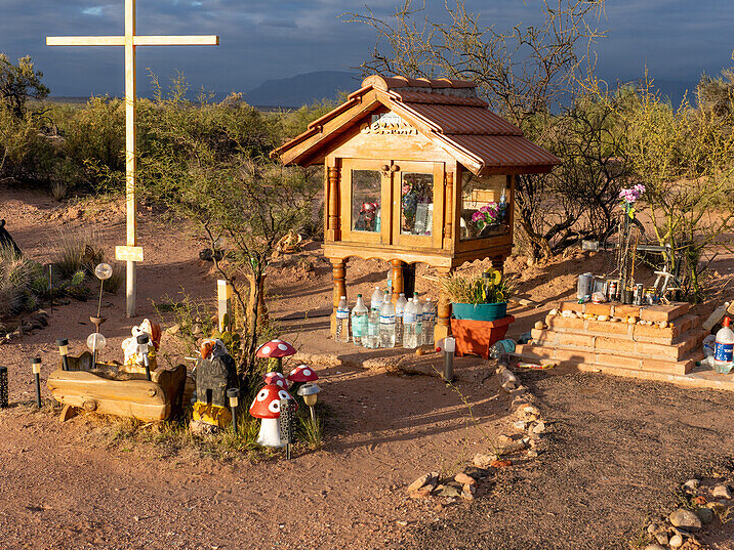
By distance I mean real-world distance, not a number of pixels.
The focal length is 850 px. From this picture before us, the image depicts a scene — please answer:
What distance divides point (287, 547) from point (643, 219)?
47.3ft

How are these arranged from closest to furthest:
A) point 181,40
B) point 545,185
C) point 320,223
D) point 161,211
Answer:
point 181,40, point 545,185, point 320,223, point 161,211

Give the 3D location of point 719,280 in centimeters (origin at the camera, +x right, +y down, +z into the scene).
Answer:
(470, 7, 1105)

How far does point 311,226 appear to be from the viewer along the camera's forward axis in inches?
616

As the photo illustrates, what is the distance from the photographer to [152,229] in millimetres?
17086

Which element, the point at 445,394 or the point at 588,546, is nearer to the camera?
the point at 588,546

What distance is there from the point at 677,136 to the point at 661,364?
3481mm

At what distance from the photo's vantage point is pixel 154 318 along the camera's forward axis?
11499mm

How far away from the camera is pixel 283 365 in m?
8.09

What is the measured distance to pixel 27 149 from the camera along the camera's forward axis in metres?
20.3

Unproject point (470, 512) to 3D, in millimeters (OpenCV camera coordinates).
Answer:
(633, 1460, 5181)

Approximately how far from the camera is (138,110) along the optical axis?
37.8 ft

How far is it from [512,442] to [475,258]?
395cm

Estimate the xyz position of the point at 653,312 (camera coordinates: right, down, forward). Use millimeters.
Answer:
(2958, 392, 8590)

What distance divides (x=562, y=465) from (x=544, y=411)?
135 centimetres

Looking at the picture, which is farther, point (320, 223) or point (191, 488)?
point (320, 223)

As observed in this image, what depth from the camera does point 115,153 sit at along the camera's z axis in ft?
72.5

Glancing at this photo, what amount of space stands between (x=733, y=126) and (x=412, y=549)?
27.2 ft

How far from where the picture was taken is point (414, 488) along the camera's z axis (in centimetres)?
555

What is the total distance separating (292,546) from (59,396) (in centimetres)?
304

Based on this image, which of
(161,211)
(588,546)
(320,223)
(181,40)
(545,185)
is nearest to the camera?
(588,546)

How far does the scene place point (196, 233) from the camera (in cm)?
1483
